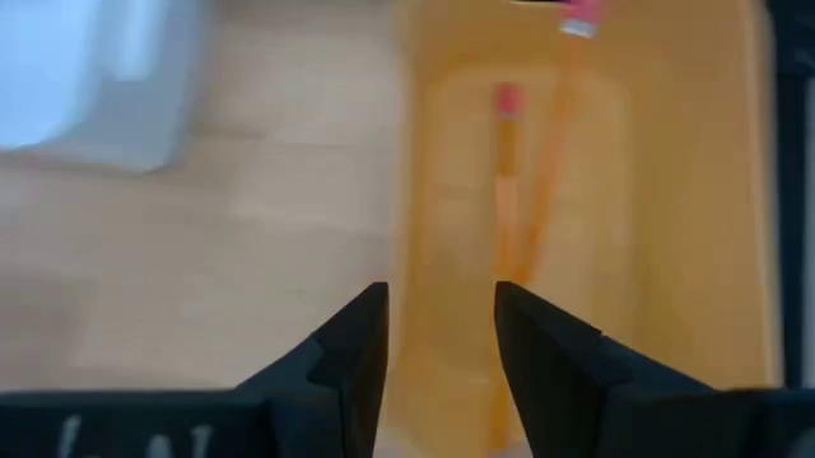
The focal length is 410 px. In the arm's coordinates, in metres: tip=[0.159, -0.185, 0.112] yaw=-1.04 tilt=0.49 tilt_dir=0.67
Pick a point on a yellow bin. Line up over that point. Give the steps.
Yellow bin: pixel (657, 269)
Where the gripper would land: (443, 288)
Offset right in the image ≈ 0.106 m
Offset up in the image ≈ 0.009 m
Image right, in the arm's axes = (cos(yaw), sin(yaw)) = (cos(-1.04), sin(-1.04)) = (0.506, -0.862)
Image up, in the arm's axes = (-sin(yaw), cos(yaw)) = (0.862, 0.506)
Move = offset right × image right + offset up × image up = 0.106 × (0.506, -0.862) + 0.009 × (0.862, 0.506) = (0.061, -0.087) m
Goal = tip + move = (0.159, -0.185) + (0.061, -0.087) = (0.220, -0.272) m
Length of the move = √(0.061² + (-0.087)²) = 0.106 m
Lined up already (within 0.02 m)? 0.106 ≥ 0.02, so no
